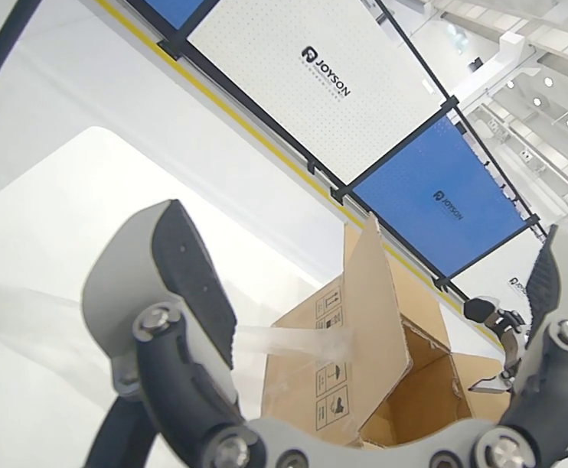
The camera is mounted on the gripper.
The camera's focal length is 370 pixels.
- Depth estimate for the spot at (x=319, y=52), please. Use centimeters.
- 224.3 centimeters from the camera.
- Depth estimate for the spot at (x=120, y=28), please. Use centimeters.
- 207.0 centimeters from the camera.
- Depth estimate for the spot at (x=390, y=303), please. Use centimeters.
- 35.5 centimeters from the camera.
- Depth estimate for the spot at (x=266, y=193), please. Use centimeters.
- 215.0 centimeters from the camera.
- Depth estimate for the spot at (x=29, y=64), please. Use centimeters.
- 149.7 centimeters from the camera.
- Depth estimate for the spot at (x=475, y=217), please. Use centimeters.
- 288.7 centimeters from the camera.
